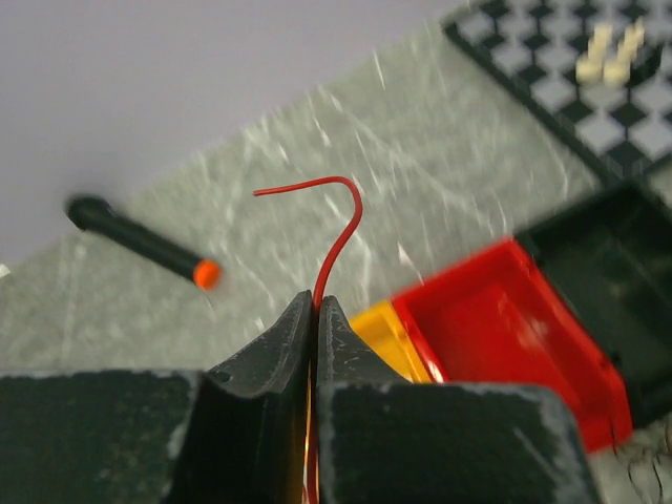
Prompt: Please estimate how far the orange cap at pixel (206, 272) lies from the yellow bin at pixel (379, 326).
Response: About 216 millimeters

